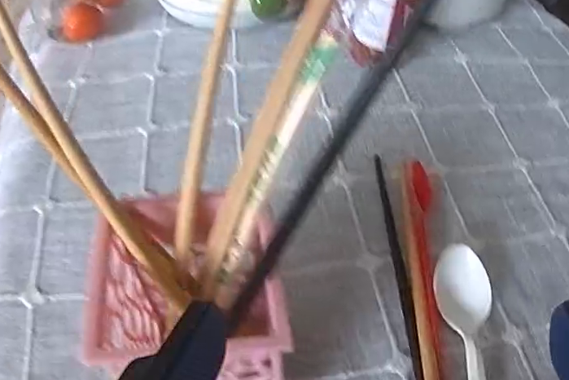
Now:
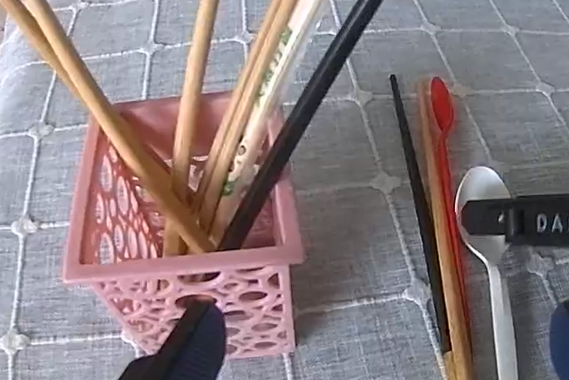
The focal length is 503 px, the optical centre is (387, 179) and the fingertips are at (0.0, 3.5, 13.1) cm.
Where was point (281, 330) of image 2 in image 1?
out of view
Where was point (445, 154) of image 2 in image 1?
[424, 233]
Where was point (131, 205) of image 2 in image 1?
[136, 286]
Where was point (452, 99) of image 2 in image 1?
[431, 179]
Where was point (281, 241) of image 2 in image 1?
[272, 329]
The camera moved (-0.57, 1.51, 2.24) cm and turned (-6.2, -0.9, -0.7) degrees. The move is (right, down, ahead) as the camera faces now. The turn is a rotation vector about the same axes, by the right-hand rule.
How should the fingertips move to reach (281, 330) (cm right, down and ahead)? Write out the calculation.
Match in image 1: out of view, so can't triangulate
Depth ~ 19.8 cm
Right of the camera ~ -4.4 cm
Down from the camera ~ 6.3 cm
From the fingertips = (right, down, depth) - fingertips = (-4.4, 6.3, 19.8) - (0.0, 3.5, 13.1) = (-4.4, 2.8, 6.7) cm
If I closed now, would that point be between the fingertips? no
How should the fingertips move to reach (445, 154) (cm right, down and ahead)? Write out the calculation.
Match in image 1: (424, 233)
Lens distortion: small
With the camera's turn undone = (424, 233) rotated by (6.2, 0.9, 0.7) degrees = (431, 179)
Shift in y = 179 - 154 = 25 px
Pixels from centre = 179 - 179 = 0 px
Depth = (focal length * move down - pixels from centre * move ahead) / shift = (503 * 1.51 - 0 * 2.24) / 25 = (759.53 - 0) / 25 = 759.53 / 25 = 30.4 cm
Right of the camera = (x - centre x) * depth / focal length = (445 - 387) * 30.4 / 503 = 3.5 cm
Down from the camera = (y - centre y) * depth / focal length = (154 - 179) * 30.4 / 503 = -1.5 cm
From the fingertips = (right, down, depth) - fingertips = (3.5, -1.5, 30.4) - (0.0, 3.5, 13.1) = (3.5, -5.0, 17.3) cm
If I closed now, would that point be between the fingertips? no
